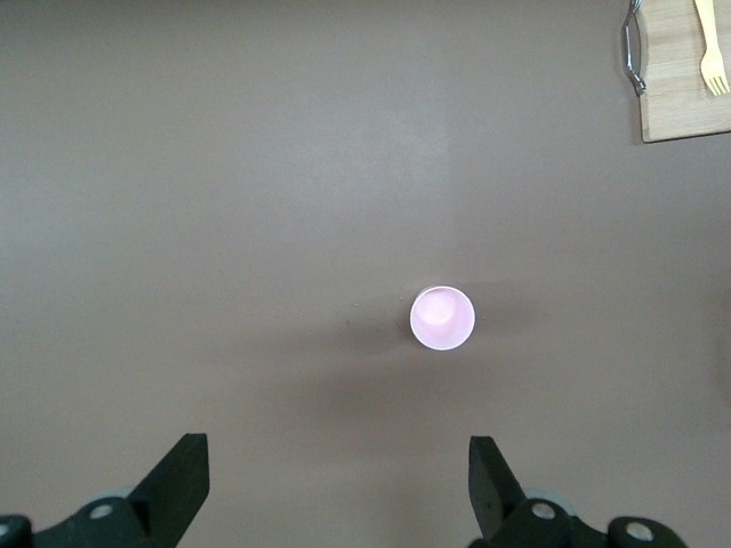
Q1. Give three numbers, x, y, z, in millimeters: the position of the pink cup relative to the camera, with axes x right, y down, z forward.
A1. [98, 46, 592]

